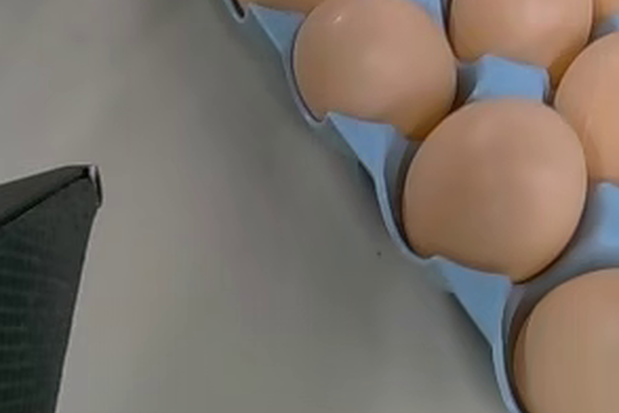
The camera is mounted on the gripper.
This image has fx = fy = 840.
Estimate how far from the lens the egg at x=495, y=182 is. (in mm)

Approximately 185 mm.

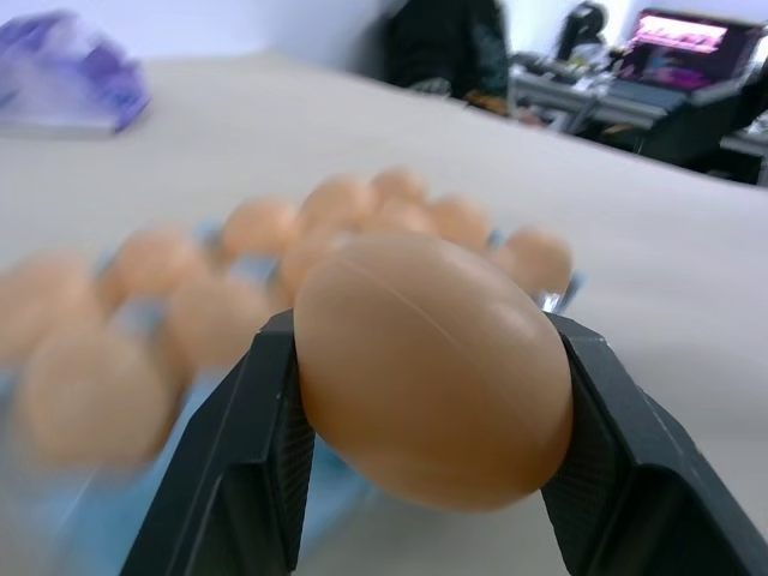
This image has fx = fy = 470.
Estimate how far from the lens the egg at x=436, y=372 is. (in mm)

Approximately 68 mm.

